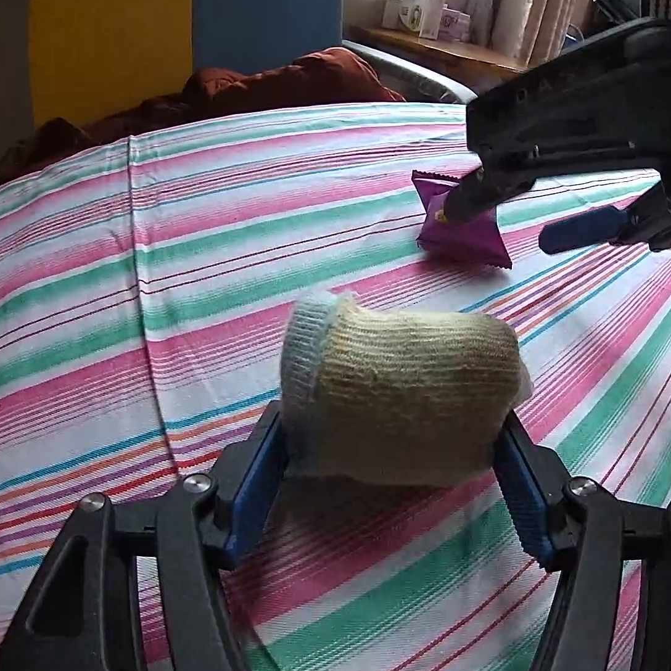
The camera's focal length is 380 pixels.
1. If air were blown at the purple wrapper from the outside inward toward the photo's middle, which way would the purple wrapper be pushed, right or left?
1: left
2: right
1
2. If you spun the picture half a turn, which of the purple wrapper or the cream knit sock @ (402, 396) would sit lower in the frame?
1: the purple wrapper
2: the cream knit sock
1
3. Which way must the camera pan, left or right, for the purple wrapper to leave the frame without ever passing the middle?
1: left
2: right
1
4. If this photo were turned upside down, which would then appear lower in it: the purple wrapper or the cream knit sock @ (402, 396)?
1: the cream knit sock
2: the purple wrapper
2
